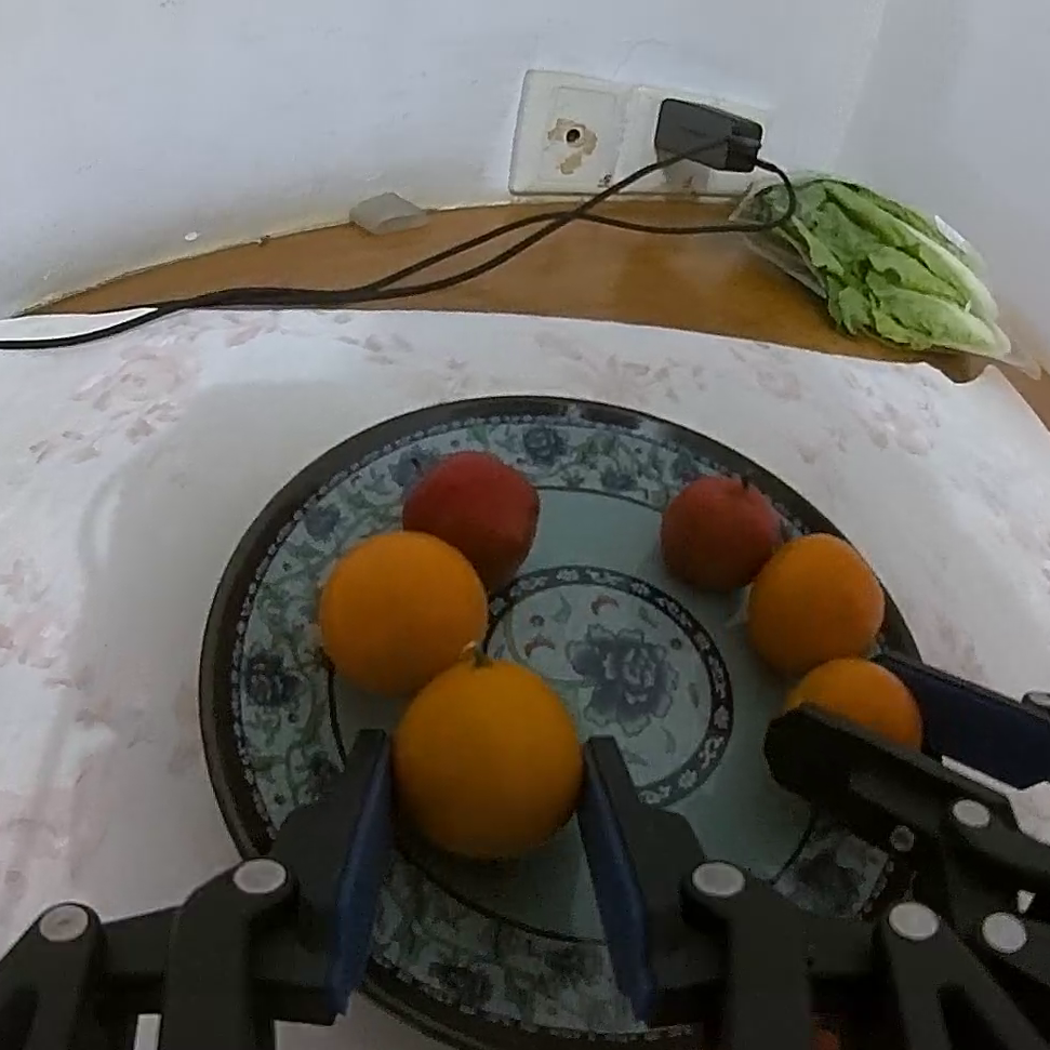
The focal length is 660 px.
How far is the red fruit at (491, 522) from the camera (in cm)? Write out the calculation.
Physical size ≈ 2.9 cm
Endpoints: (425, 473), (529, 550)
Apparent size = sqrt((529 - 425)^2 + (550 - 473)^2) = 129 px
Depth = focal length * physical size / apparent size = 660 * 2.9 / 129 = 14.8 cm
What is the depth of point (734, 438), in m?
0.233
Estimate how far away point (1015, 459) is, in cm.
26.7
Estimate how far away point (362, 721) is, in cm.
13.5
